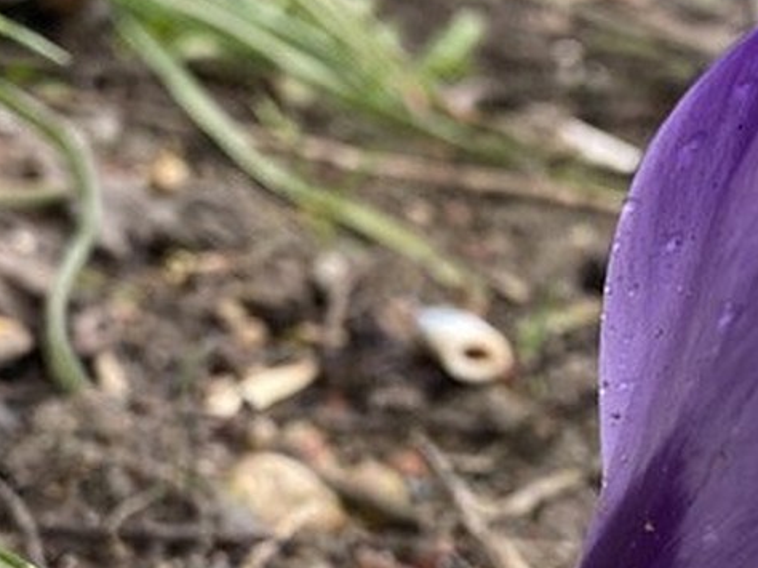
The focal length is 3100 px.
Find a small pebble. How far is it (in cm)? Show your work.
Position in the image: (282, 493)
Edges: (227, 472), (344, 519)
Size in the image = √((344 - 227)² + (519 - 472)²) = 126 px
Physical size ≈ 1.4 cm
Distance = focal length · physical size / size in the image = 3100 · 1.4 / 126 = 34.4 cm
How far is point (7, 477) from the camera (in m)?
0.331
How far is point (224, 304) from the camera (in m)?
0.389
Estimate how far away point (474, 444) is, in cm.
37.1
